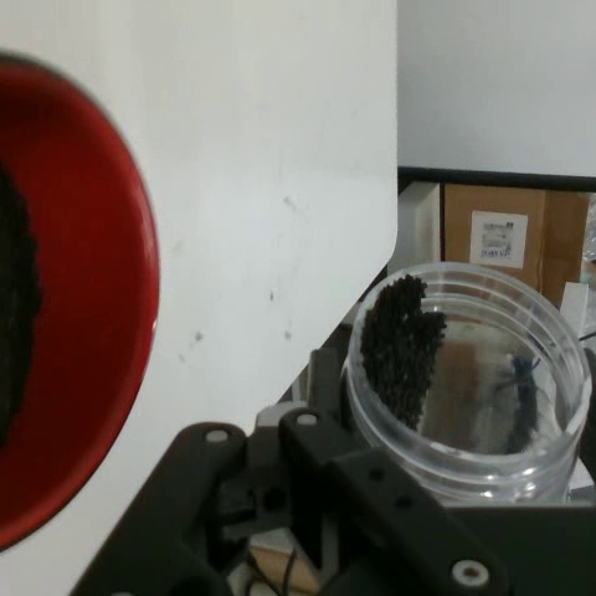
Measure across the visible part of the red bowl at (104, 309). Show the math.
Physical size ≈ 15.1 cm
Opposite edges: (45, 70), (45, 523)
Size in pixels = 523 − 70 = 453 px
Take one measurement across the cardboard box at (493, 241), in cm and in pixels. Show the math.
Physical size ≈ 24.0 cm
Opposite edges: (444, 237), (581, 249)
Size in pixels = √((581 − 444)² + (249 − 237)²) = 138 px
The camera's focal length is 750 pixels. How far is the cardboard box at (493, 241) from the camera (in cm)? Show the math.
Distance from the camera = focal length × physical size / size in pixels = 750 × 24.0 / 138 = 130.4 cm
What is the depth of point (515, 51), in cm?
105.6
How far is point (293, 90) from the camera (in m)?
0.539
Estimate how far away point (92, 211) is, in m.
0.291
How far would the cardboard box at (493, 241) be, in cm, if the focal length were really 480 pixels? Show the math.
Distance from the camera = focal length × physical size / size in pixels = 480 × 24.0 / 138 = 83.5 cm
